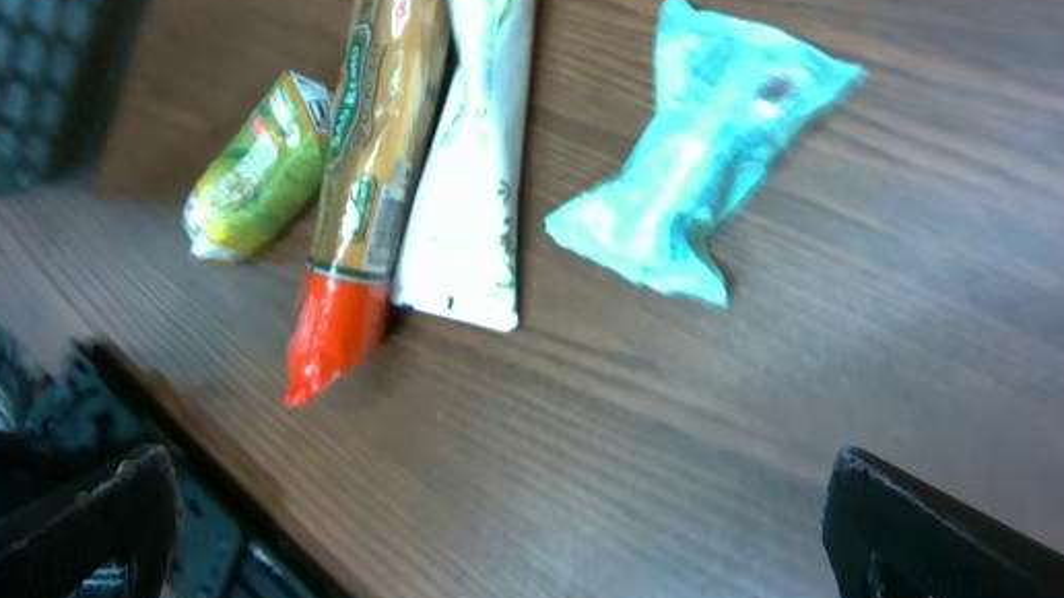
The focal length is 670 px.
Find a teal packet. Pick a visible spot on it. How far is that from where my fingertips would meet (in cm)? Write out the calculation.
Where the fingertips would meet: at (495, 484), depth ~ 9.5 cm
Teal packet: at (747, 83), depth ~ 26.9 cm
Forward = object depth - fingertip depth = 26.9 - 9.5 = 17.4 cm
Right of the fingertips ~ 10.1 cm
Down from the fingertips ~ -9.7 cm
Distance = sqrt(forward**2 + right**2 + down**2) = sqrt(17.4**2 + 10.1**2 + (-9.7)**2) = 22.3 cm
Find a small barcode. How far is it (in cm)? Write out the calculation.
Pixel: (386, 231)
Opposite edges: (377, 270), (397, 190)
Apparent size = sqrt((397 - 377)**2 + (270 - 190)**2) = 82 px
Real size ~ 4.1 cm
Depth = focal length * real size / apparent size = 670 * 4.1 / 82 = 33.5 cm
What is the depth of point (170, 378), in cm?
48.8
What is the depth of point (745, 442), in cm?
28.0
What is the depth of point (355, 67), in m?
0.35
